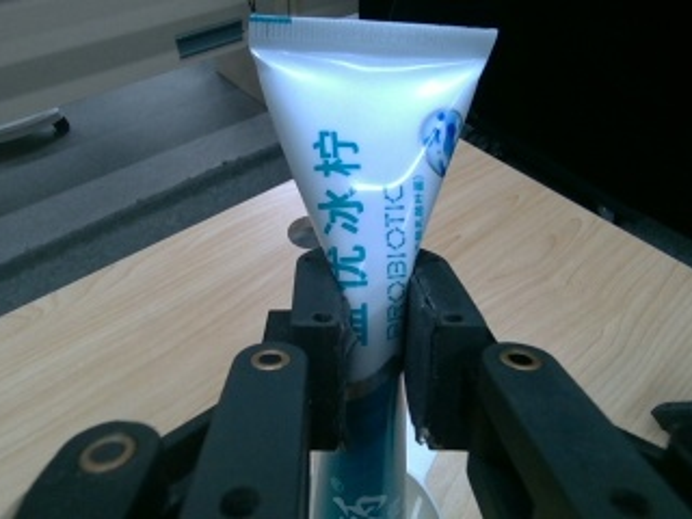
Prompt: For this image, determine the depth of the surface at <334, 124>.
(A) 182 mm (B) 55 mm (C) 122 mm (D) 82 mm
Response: D

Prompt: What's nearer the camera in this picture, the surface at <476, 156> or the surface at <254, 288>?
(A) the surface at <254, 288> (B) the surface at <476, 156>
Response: A

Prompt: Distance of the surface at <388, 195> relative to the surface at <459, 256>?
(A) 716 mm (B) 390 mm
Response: B

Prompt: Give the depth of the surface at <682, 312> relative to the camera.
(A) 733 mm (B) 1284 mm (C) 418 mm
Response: C

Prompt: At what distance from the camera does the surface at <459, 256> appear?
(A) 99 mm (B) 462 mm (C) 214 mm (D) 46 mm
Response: B

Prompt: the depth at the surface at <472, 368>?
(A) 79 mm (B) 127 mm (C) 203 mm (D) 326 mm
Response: A

